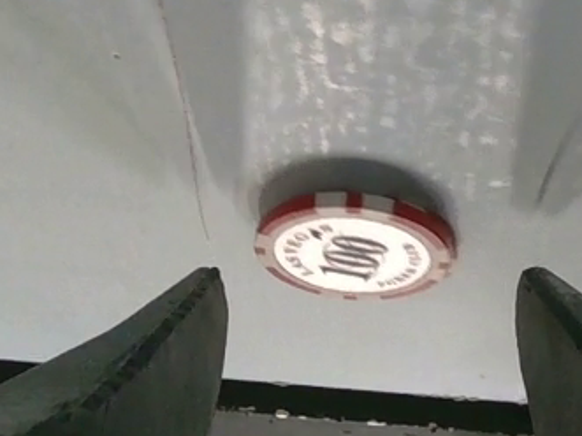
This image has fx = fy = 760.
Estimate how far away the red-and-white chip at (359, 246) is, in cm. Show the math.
Real span: about 4.0 cm
Edges: (259, 230), (453, 262)
Apparent span = sqrt((453 - 259)^2 + (262 - 230)^2) = 197 px
Distance = focal length * real span / apparent span = 760 * 4.0 / 197 = 15.4 cm
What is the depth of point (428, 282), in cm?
16.5
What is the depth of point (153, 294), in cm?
19.2
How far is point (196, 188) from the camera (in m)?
0.15
